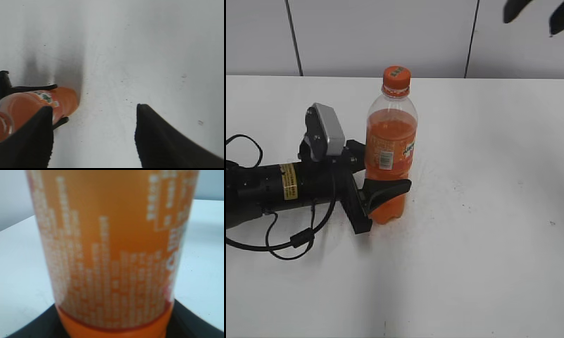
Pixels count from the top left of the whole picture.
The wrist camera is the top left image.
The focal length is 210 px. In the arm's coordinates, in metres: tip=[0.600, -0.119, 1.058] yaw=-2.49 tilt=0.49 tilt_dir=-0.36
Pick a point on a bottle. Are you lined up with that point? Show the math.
Bottle: pixel (24, 109)
Going straight down, the gripper lands at: (131, 88)
Gap right in the image ≈ -0.105 m
Gap up in the image ≈ -0.011 m
Image right, in the arm's axes = (cos(yaw), sin(yaw)) = (cos(-2.49), sin(-2.49)) = (-0.795, -0.606)
Image up, in the arm's axes = (-sin(yaw), cos(yaw)) = (0.606, -0.795)
Move = gap right * image right + gap up * image up = -0.105 * (-0.795, -0.606) + (-0.011) * (0.606, -0.795) = (0.077, 0.072) m
Target = tip + move = (0.600, -0.119) + (0.077, 0.072) = (0.677, -0.047) m
Distance to move = sqrt(0.077^2 + 0.072^2) = 0.105 m
Lined up (within 0.02 m)? 0.105 >= 0.02, so no
